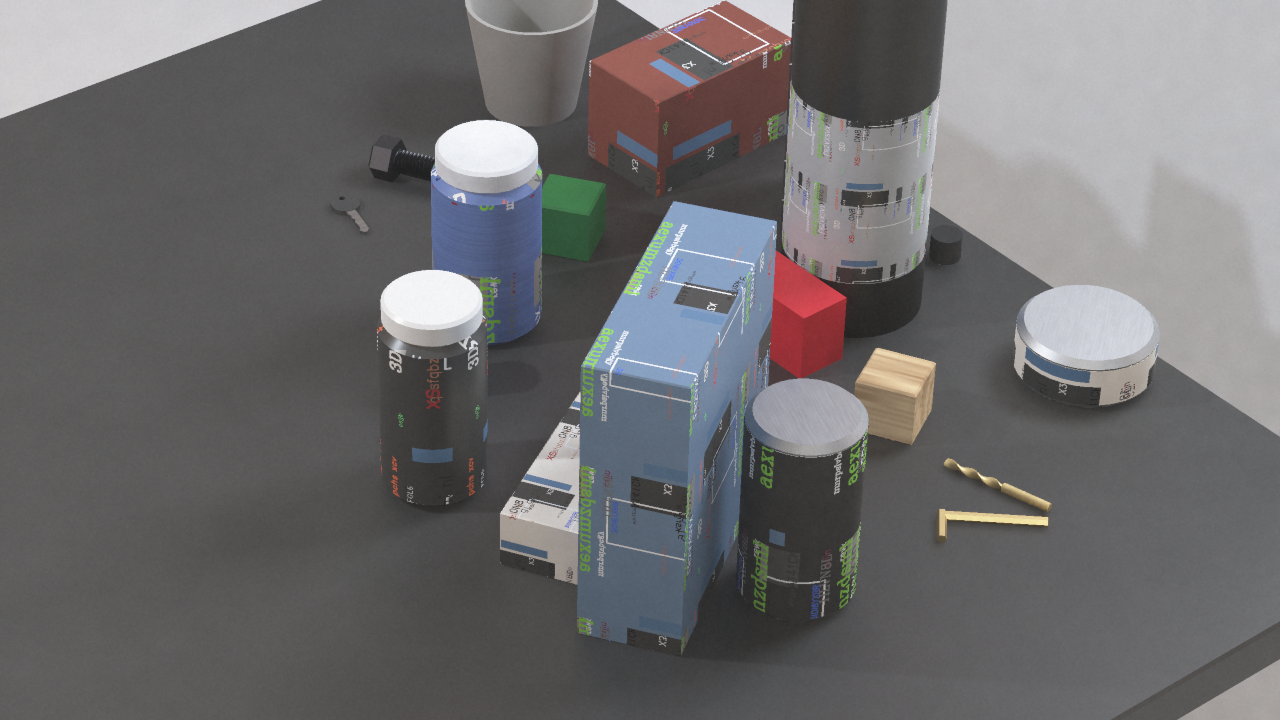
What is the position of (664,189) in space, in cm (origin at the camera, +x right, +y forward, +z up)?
(1.6, 220.8, 10.9)

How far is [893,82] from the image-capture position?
78.10 inches

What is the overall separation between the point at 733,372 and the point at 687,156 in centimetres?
39.8

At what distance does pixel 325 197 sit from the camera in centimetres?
220.0

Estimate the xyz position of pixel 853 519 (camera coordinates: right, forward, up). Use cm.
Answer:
(11.5, 184.8, -8.6)

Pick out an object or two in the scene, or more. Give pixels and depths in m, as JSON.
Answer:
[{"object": "box", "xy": [688, 97], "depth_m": 2.182}, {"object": "jar", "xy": [433, 388], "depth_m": 1.892}]

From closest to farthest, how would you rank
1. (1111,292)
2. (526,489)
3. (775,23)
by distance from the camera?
(526,489)
(1111,292)
(775,23)

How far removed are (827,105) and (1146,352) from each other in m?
0.240

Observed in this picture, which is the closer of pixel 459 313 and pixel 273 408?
pixel 459 313

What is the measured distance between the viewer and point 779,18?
3718mm

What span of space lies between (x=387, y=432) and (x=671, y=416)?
231 mm

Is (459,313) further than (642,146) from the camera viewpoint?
No

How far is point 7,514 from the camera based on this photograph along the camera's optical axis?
1.936 m

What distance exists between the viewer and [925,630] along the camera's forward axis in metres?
1.874

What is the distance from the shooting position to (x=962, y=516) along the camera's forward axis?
76.64 inches

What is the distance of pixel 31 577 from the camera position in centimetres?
189.2

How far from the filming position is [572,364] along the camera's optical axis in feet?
6.764

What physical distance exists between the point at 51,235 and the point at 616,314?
1.683ft
